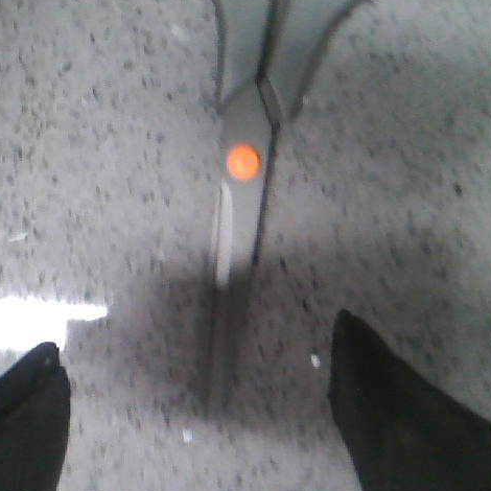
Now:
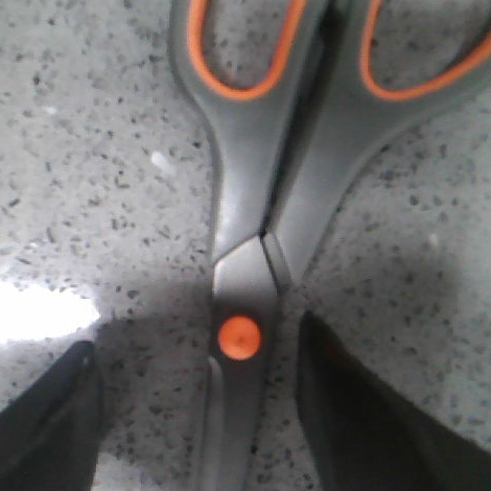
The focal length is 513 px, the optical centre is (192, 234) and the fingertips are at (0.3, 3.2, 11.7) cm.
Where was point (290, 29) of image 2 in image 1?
out of view
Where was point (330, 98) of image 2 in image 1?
out of view
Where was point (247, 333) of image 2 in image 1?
[248, 158]
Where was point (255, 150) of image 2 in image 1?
[250, 19]
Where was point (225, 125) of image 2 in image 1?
out of view
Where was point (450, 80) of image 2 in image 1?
out of view
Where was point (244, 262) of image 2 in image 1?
[245, 104]
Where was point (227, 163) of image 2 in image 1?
[230, 30]
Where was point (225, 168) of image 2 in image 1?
[228, 34]
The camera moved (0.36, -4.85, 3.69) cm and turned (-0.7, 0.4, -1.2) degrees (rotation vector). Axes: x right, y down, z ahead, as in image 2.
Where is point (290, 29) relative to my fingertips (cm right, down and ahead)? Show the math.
Same point in image 1: out of view, so can't triangulate
Depth ≈ 11.5 cm
Right of the camera = (x - centre x) * depth / focal length = (290 - 192) * 11.5 / 513 = 2.2 cm
Down from the camera = (y - centre y) * depth / focal length = (29 - 234) * 11.5 / 513 = -4.6 cm
From the fingertips = (right, down, depth) - fingertips = (2.2, -4.6, 11.5) - (0.3, 3.2, 11.7) = (1.9, -7.8, -0.2) cm
If I closed now, would that point be between the fingertips? no
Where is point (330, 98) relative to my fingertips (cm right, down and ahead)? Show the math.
Same point in image 1: out of view, so can't triangulate
Depth ≈ 11.6 cm
Right of the camera = (x - centre x) * depth / focal length = (330 - 192) * 11.6 / 513 = 3.1 cm
Down from the camera = (y - centre y) * depth / focal length = (98 - 234) * 11.6 / 513 = -3.1 cm
From the fingertips = (right, down, depth) - fingertips = (3.1, -3.1, 11.6) - (0.3, 3.2, 11.7) = (2.8, -6.3, -0.1) cm
If I closed now, would that point be between the fingertips? no
